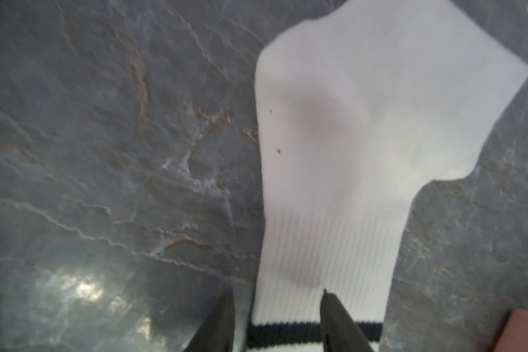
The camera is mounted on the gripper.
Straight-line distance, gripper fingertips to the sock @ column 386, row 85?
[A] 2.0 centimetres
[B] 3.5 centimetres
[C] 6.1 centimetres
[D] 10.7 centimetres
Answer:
D
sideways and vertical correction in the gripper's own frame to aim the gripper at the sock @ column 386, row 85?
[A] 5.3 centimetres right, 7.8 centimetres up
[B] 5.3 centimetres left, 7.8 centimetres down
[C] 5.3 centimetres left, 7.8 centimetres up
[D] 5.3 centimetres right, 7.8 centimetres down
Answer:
A
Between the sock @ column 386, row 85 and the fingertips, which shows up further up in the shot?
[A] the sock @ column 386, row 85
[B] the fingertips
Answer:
A
